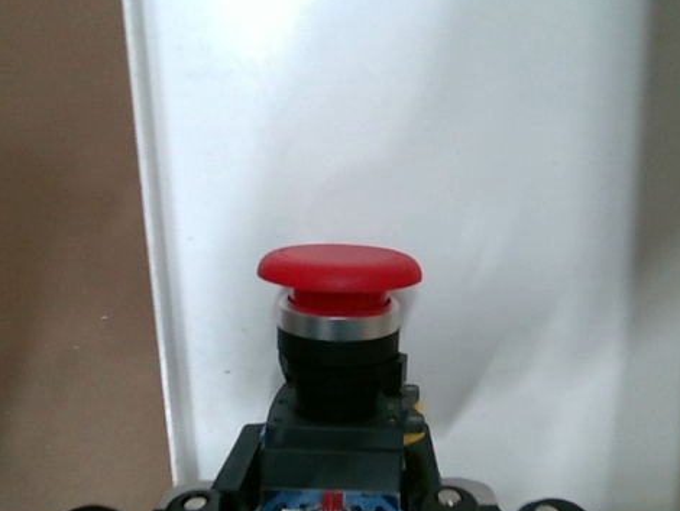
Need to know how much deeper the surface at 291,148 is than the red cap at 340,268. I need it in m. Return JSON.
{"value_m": 0.073}
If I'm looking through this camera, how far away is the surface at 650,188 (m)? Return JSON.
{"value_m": 0.210}
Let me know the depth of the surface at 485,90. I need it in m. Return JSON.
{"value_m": 0.207}
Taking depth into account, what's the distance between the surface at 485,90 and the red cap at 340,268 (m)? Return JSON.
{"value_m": 0.106}
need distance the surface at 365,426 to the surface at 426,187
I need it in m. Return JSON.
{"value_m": 0.110}
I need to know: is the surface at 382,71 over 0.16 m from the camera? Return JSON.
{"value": true}
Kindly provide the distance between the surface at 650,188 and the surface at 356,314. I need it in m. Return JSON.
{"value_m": 0.140}
